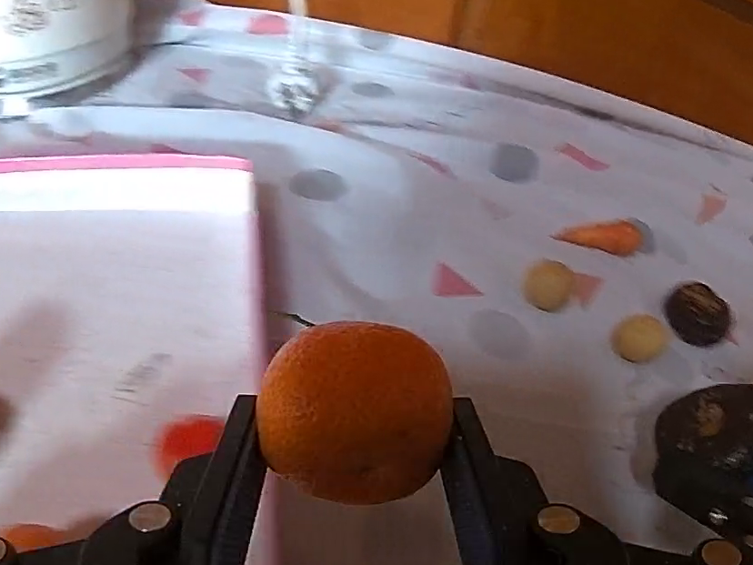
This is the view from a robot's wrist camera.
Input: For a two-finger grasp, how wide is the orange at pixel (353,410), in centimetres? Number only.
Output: 3.7
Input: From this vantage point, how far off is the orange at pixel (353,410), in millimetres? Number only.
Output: 97
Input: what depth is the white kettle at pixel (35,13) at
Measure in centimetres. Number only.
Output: 30.2
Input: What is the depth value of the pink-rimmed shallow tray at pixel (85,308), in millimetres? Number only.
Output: 220
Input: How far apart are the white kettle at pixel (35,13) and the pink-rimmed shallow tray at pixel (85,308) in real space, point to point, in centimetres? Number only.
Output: 22.4
